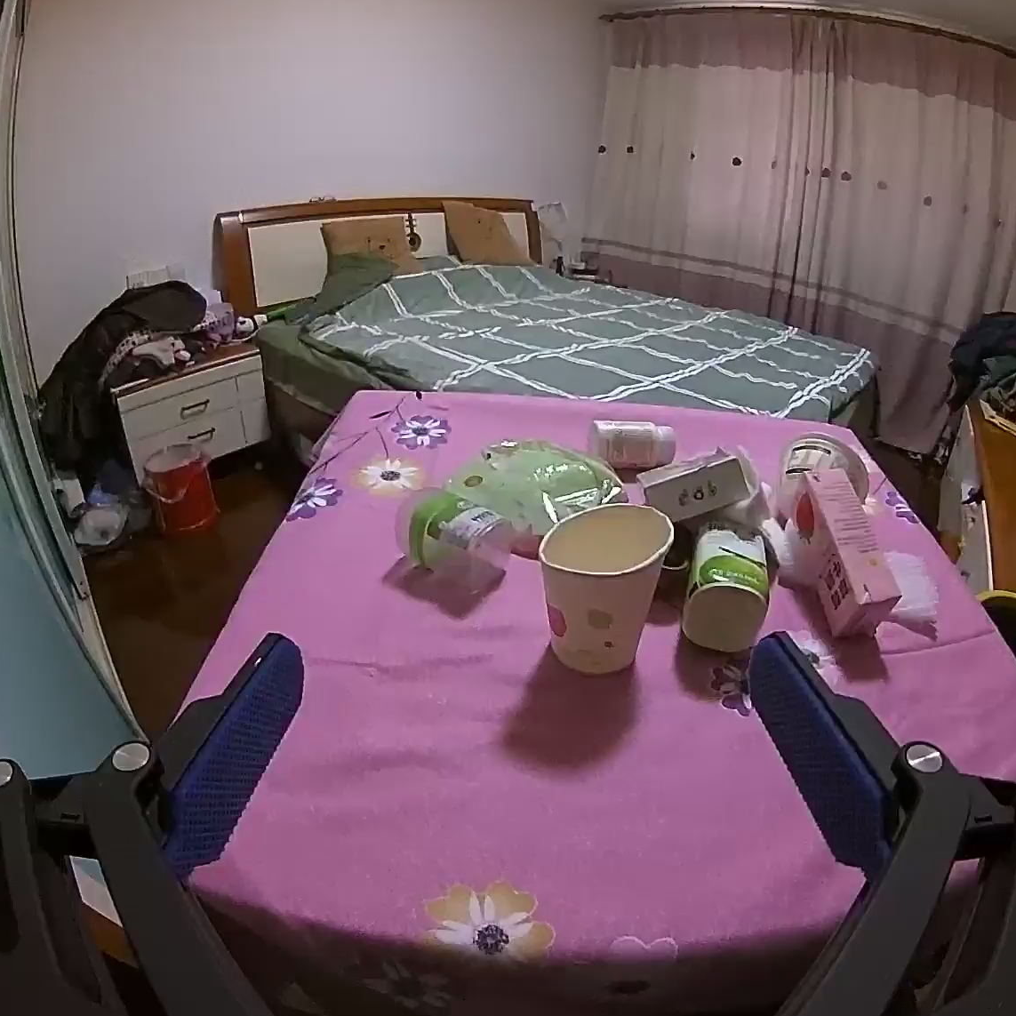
max dimension of the dented white paper cup at pixel (584,578) (millimeters): 100
direct distance the nightstand at pixel (209,404)–the dented white paper cup at pixel (584,578) (millimeters): 1901
the dented white paper cup at pixel (584,578) vs the nightstand at pixel (209,404) nearer: dented white paper cup
